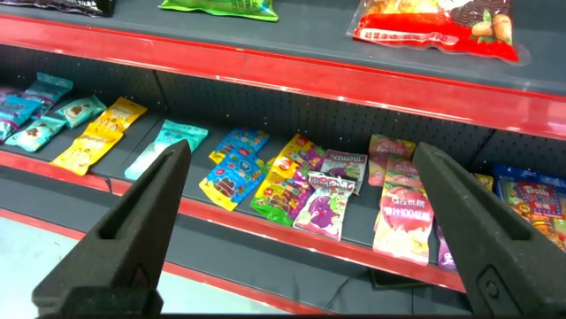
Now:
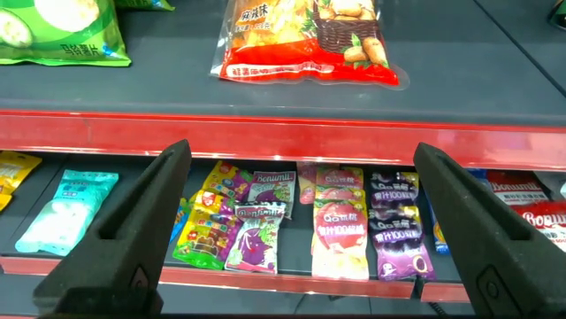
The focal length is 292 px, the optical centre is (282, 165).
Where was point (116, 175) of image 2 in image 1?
[205, 131]
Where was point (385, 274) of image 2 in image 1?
[445, 262]
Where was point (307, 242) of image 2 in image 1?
[370, 219]
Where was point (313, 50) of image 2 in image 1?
[444, 22]
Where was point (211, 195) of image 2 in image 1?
[288, 161]
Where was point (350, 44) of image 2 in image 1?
[481, 19]
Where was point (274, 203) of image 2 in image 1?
[345, 178]
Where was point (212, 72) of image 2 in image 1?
[347, 33]
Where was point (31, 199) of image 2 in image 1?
[137, 139]
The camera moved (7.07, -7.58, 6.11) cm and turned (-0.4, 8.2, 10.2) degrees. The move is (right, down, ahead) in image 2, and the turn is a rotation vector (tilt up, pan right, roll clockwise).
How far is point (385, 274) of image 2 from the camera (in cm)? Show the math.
Match in image 1: (445, 262)
Lens distortion: small
Without the rotation = (445, 262) rotated by (0.4, -8.2, -10.2) degrees = (407, 229)
Shift in y = 229 − 274 = -45 px
Pixels from centre = 229 − 165 = 64 px
Depth = (focal length × move down − pixels from centre × move ahead) ÷ shift = (292 × (-7.58) − 64 × 6.11) ÷ (-45) = (-2213.36 − 391.04) ÷ (-45) = -2604.4 ÷ (-45) = 57.9 cm
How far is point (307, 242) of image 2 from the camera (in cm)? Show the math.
Match in image 1: (370, 219)
Lens distortion: small
Without the rotation = (370, 219) rotated by (0.4, -8.2, -10.2) degrees = (334, 203)
Shift in y = 203 − 242 = -39 px
Pixels from centre = 203 − 165 = 38 px
Depth = (focal length × move down − pixels from centre × move ahead) ÷ shift = (292 × (-7.58) − 38 × 6.11) ÷ (-39) = (-2213.36 − 232.18) ÷ (-39) = -2445.54 ÷ (-39) = 62.7 cm
